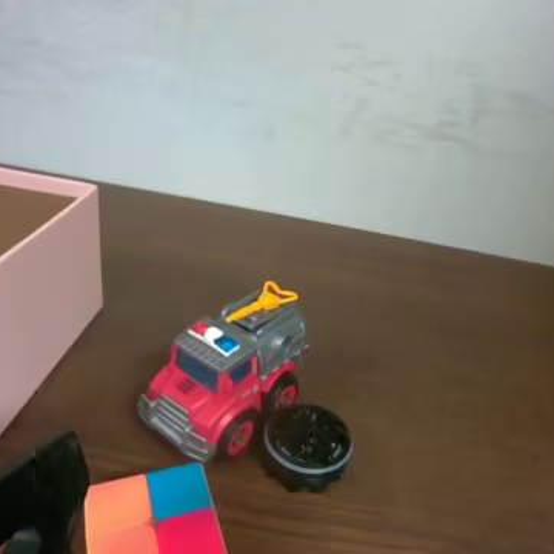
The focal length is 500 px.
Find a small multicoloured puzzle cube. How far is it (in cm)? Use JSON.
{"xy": [151, 516], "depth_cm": 20.3}
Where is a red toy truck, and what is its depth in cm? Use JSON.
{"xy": [226, 379], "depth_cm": 27.0}
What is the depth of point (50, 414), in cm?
30.1
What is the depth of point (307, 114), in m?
0.567
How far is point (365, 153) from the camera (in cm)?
58.4
